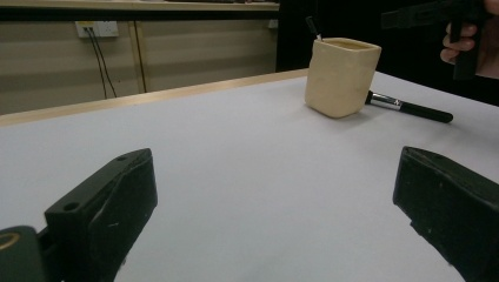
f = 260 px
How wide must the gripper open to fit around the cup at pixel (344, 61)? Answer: 3.7 inches
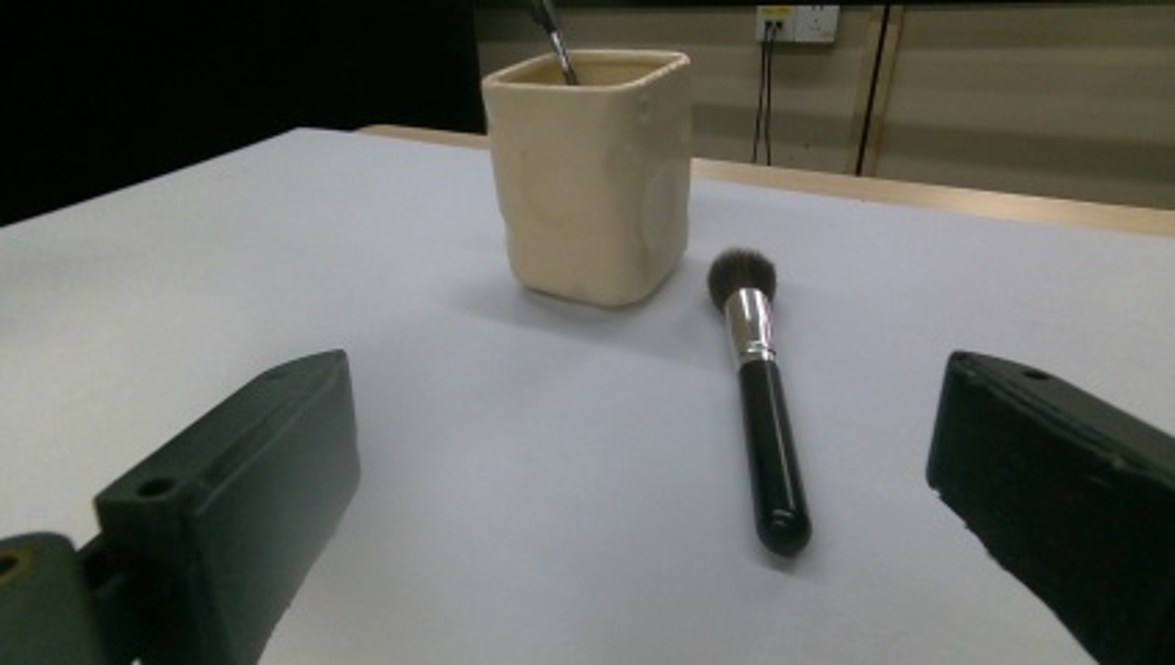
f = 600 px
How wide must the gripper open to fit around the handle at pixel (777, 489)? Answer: 0.6 inches
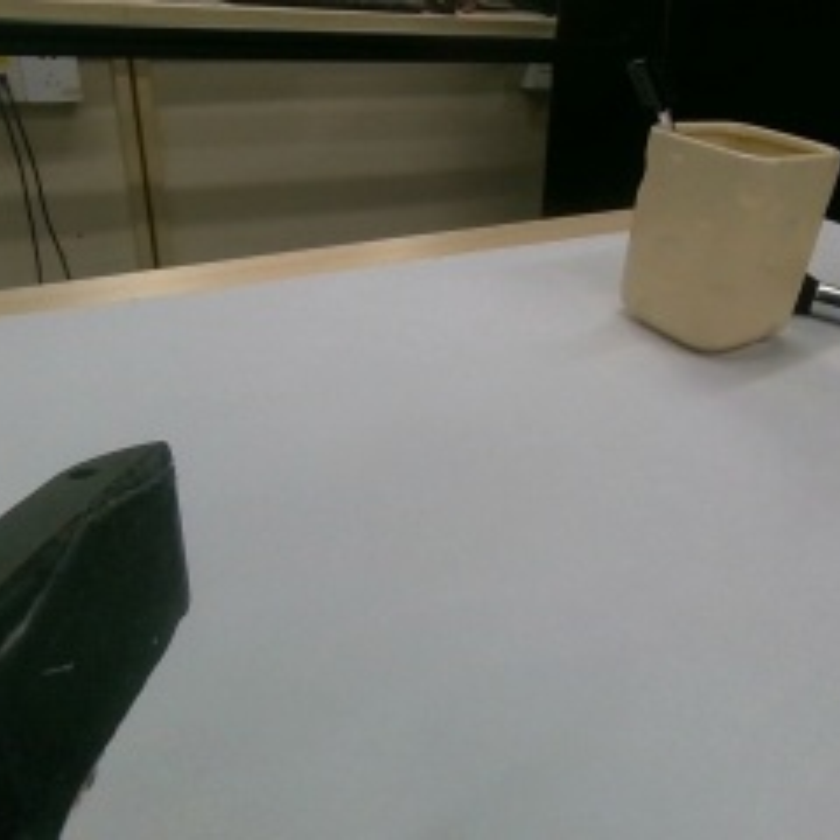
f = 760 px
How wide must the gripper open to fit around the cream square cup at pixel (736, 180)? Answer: 3.7 inches
